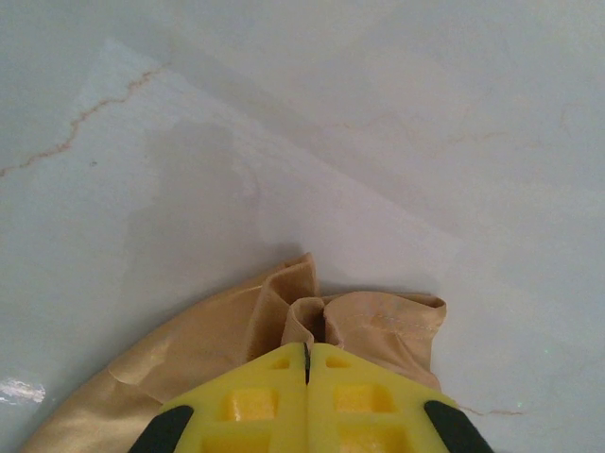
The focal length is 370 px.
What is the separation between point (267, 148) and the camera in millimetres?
152

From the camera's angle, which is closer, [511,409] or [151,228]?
[151,228]

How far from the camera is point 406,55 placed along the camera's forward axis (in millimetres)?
161

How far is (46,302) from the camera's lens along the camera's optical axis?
14.0 centimetres

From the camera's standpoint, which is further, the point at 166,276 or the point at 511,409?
the point at 511,409

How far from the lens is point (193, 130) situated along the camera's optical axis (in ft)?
0.470

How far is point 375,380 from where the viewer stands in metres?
0.072

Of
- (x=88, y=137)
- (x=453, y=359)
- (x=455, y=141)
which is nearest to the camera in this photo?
(x=88, y=137)

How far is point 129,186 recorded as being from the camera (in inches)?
5.54

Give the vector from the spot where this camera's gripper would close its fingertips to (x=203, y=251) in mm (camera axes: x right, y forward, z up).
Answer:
(-42, 60, 24)

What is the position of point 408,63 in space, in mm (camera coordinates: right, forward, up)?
(46, 162, 71)

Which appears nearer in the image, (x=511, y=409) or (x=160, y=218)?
(x=160, y=218)

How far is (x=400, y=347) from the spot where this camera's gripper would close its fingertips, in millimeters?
106

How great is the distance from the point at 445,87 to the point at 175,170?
0.125m

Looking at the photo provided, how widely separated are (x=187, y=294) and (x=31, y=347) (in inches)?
2.40

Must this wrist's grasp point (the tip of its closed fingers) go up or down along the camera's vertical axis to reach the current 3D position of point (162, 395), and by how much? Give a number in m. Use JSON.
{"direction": "down", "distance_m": 0.037}

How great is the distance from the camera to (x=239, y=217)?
0.155 meters

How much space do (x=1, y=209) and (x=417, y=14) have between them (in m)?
0.181

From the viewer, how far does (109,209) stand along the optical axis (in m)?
0.140

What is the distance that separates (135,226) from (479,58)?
0.554 feet

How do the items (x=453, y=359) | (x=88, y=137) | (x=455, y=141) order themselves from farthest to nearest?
(x=453, y=359) → (x=455, y=141) → (x=88, y=137)

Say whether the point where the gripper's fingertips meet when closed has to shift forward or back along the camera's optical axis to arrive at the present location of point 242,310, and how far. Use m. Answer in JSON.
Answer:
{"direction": "forward", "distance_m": 0.065}

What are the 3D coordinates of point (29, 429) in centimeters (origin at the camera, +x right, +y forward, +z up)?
(-10.9, 14.8, -8.2)

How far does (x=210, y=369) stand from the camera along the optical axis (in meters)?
0.160

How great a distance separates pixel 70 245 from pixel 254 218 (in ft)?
0.231

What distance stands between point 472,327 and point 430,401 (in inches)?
6.15

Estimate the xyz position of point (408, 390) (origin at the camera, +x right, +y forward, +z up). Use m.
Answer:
(0.019, 0.068, -0.030)
